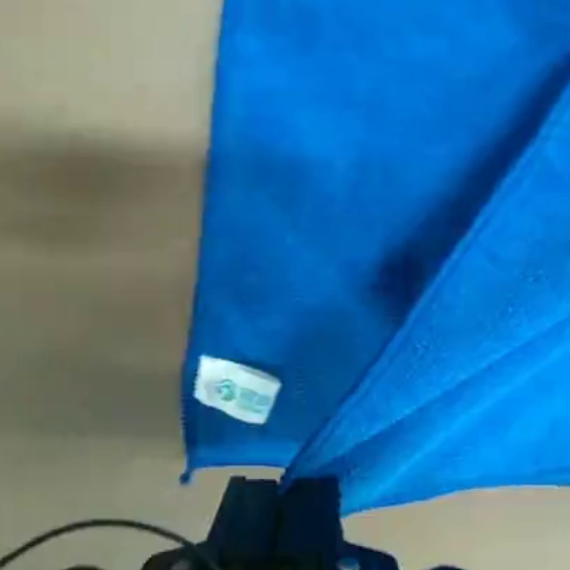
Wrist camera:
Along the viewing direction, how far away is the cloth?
20.3 cm.
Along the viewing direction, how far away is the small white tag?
22.5 cm.
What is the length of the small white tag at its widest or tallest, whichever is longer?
3.5 cm.
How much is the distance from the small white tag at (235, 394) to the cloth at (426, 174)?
11.5 cm.
